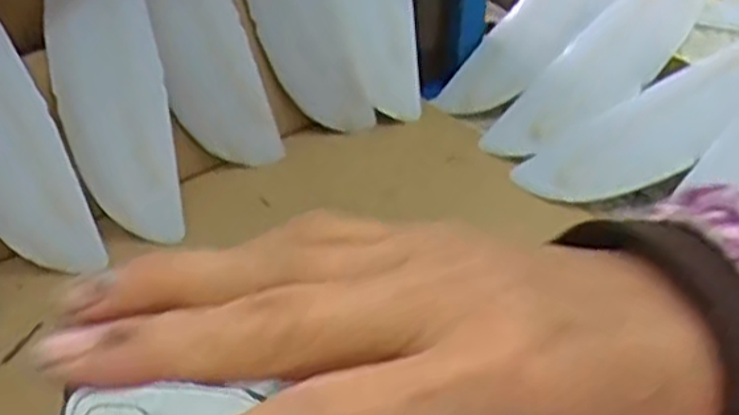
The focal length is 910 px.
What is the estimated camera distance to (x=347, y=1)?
2.353 feet

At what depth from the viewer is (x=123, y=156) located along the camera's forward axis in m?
0.624

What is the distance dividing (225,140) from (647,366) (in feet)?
1.672

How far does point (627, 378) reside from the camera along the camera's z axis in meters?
0.206

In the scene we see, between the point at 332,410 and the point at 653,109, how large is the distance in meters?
0.610

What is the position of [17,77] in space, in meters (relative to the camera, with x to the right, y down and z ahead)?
(-0.225, -0.084, 0.567)

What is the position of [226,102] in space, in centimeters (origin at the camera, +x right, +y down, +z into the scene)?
(-10.8, -7.9, 67.9)

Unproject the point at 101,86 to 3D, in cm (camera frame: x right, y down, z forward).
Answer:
(-18.5, -8.3, 61.4)

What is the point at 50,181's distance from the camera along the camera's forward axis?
1.933 feet

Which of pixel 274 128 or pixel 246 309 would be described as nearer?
pixel 246 309

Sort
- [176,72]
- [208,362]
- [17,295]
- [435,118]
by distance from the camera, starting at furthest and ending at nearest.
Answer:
1. [435,118]
2. [176,72]
3. [17,295]
4. [208,362]

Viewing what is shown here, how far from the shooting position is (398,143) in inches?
29.42

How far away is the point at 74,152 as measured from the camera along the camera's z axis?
62.1 centimetres

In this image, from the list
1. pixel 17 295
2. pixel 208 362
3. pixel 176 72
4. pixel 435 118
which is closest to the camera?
pixel 208 362

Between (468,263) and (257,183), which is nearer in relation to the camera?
(468,263)

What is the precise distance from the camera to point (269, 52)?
0.719m

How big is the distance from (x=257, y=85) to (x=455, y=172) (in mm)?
170

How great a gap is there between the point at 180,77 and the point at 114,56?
6.2cm

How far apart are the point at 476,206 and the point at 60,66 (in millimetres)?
325

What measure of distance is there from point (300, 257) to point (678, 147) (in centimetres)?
62.5

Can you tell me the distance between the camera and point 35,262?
0.605 metres

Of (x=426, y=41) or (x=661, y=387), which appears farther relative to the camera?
(x=426, y=41)

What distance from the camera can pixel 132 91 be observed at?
61.8cm
